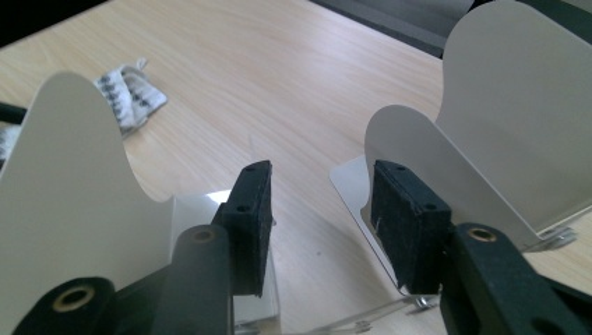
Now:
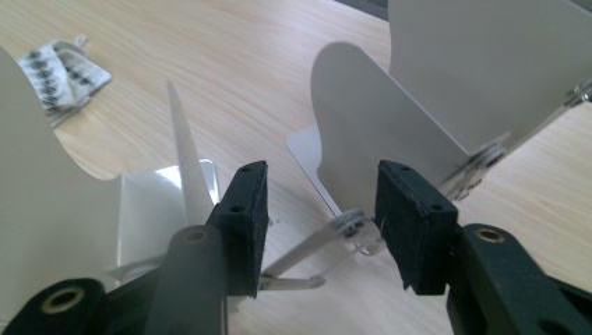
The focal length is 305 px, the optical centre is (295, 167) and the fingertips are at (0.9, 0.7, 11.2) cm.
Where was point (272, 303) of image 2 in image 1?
out of view
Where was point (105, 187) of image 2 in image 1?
[159, 207]
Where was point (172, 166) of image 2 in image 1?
[220, 191]
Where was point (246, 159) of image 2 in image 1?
[292, 190]
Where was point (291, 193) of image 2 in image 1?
[332, 226]
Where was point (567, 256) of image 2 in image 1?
out of view
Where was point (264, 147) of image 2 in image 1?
[308, 177]
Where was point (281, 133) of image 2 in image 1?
[324, 165]
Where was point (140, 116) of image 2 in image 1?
[192, 139]
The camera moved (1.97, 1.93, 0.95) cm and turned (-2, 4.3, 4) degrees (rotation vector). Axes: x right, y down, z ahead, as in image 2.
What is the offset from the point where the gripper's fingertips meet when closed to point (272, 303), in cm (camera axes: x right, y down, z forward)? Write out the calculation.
Same point in image 1: out of view, so can't triangulate
Depth by eye ≈ 22.4 cm
Right of the camera = (x − centre x) × depth / focal length = (272 − 295) × 22.4 / 305 = -1.7 cm
Down from the camera = (y − centre y) × depth / focal length = (303 − 167) × 22.4 / 305 = 10.0 cm
Offset = (right, down, depth) − fingertips = (-1.7, 10.0, 22.4) − (0.9, 0.7, 11.2) = (-2.6, 9.3, 11.2) cm
Between the fingers? no
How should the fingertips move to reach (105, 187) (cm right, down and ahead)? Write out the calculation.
Same point in image 1: (159, 207)
Lens distortion: small
With the camera's turn undone = (159, 207) rotated by (2, -4.3, -4) degrees = (134, 208)
Disparity in x = 134 − 105 = 29 px
Pixels from centre = 134 − 295 = -161 px
Depth = (focal length × move right − pixels from centre × move ahead) / disparity = (305 × 1.97 − (-161) × 0.95) / 29 = (600.85 − (-152.95)) / 29 = 753.8 / 29 = 26.0 cm
Right of the camera ≈ -16.4 cm
Down from the camera ≈ 1.8 cm
Offset = (right, down, depth) − fingertips = (-16.4, 1.8, 26.0) − (0.9, 0.7, 11.2) = (-17.3, 1.1, 14.8) cm
Between the fingers? no
